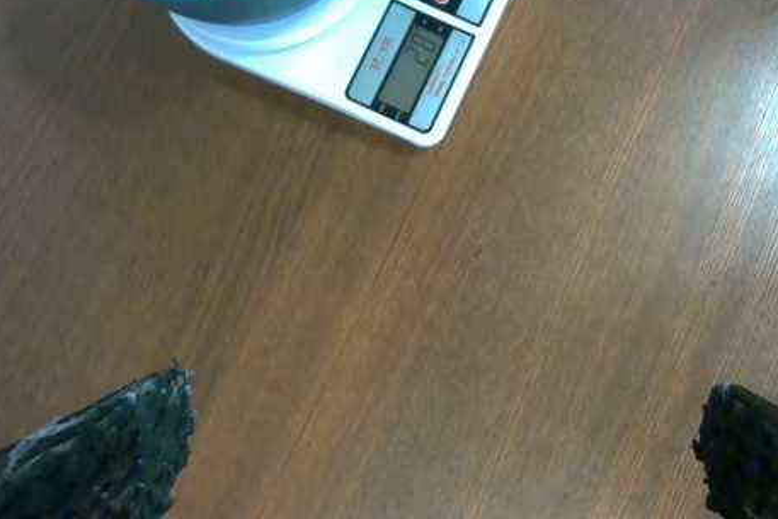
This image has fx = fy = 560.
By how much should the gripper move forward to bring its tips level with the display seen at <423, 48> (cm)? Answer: about 27.0 cm
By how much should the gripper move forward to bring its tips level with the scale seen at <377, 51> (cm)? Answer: about 26.9 cm
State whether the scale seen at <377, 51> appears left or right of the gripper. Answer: left
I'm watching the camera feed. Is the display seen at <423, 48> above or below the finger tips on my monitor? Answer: above
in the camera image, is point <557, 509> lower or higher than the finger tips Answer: lower
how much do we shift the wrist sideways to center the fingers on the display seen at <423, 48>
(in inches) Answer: left by 0.8 in
